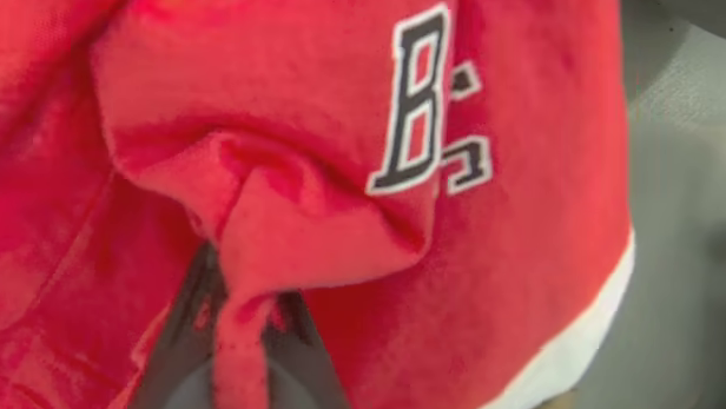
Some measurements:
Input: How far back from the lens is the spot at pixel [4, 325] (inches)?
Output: 4.8 in.
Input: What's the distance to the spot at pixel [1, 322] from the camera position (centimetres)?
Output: 12.1 cm.
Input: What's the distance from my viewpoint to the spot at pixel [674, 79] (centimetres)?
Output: 40.3 cm.
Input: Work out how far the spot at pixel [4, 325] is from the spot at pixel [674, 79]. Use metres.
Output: 0.406 m.
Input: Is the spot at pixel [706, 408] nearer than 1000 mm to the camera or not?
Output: Yes.
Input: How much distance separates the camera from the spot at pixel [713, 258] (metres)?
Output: 0.407 m.
